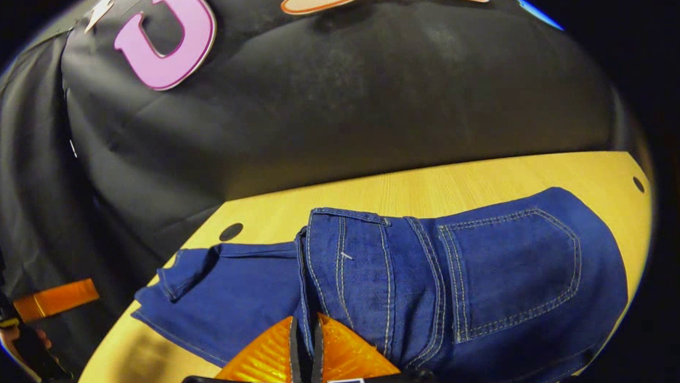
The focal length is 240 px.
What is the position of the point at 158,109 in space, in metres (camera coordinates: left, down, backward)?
(0.388, -0.226, -0.370)

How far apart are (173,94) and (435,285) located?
55.5cm

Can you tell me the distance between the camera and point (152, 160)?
1.484 ft

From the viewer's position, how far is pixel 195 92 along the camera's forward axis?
0.354 metres

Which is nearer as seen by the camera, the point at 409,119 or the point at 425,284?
the point at 425,284

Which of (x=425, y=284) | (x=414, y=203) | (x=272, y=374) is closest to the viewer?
(x=272, y=374)

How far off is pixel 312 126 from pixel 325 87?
8.6 cm

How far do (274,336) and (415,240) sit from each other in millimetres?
152

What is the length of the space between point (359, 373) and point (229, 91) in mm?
465

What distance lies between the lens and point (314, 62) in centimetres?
32.5

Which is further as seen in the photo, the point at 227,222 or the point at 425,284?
the point at 227,222

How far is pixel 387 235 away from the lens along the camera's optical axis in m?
0.207

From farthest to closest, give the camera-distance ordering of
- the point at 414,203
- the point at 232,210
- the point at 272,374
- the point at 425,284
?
the point at 232,210 → the point at 414,203 → the point at 425,284 → the point at 272,374

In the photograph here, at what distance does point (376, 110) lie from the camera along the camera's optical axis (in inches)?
14.58

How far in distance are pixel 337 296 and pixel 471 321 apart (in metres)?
0.111

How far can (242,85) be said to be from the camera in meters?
0.351

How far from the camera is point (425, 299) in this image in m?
0.150

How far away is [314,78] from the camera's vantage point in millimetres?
344

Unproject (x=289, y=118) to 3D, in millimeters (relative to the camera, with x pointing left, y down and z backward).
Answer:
(86, -150, -394)

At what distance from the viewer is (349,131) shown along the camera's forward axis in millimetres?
401

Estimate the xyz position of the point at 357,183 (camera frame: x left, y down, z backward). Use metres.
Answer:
(-0.032, -0.017, -0.431)

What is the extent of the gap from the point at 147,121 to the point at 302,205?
1.444 feet

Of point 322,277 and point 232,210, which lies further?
point 232,210
